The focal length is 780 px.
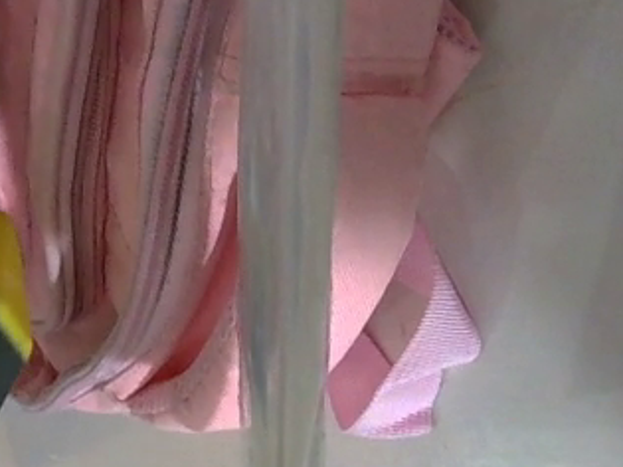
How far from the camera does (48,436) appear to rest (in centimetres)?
44.9

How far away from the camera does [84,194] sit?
204mm

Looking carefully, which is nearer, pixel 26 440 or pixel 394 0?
pixel 394 0

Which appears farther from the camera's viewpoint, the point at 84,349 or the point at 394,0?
the point at 84,349

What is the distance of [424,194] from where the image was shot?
0.723ft

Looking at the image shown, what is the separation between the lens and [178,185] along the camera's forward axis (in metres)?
0.18

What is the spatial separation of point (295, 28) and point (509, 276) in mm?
113

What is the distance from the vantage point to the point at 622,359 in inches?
7.55

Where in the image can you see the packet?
(287, 208)

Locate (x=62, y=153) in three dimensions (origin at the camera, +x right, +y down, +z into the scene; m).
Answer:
(-0.063, -0.020, 0.195)

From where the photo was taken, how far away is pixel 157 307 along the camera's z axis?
195 millimetres

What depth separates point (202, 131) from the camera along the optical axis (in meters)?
0.17

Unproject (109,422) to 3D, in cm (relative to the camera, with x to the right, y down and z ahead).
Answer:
(-10.4, 9.7, 38.7)

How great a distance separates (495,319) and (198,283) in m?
0.08

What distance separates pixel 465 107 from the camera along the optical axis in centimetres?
20.5

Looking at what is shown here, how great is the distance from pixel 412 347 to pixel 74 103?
10.9cm

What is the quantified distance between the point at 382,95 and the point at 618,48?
0.168 feet
